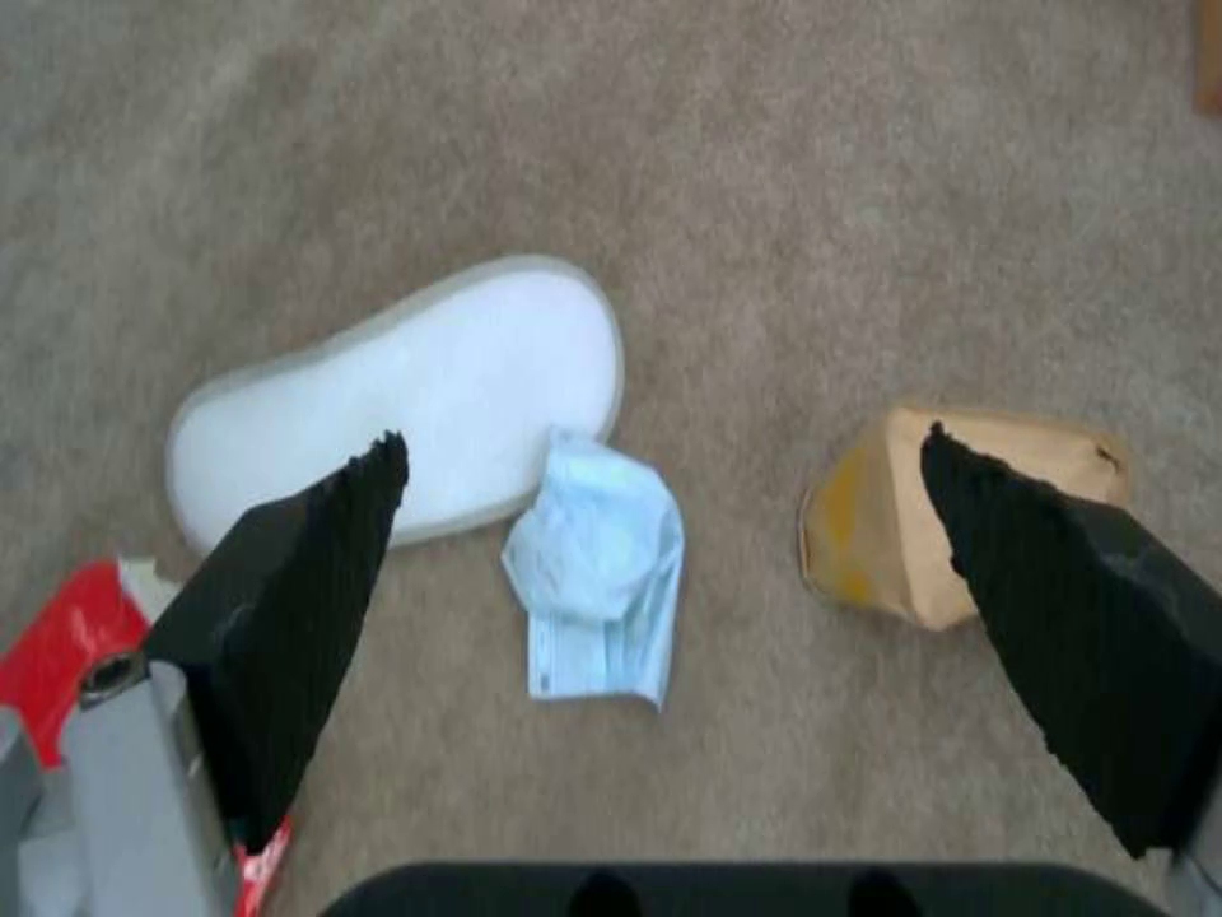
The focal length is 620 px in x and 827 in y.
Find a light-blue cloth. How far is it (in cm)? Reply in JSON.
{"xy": [602, 563], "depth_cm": 33.9}
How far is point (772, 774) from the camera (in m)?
0.335
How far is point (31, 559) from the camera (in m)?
0.345
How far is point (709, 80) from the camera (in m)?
0.516
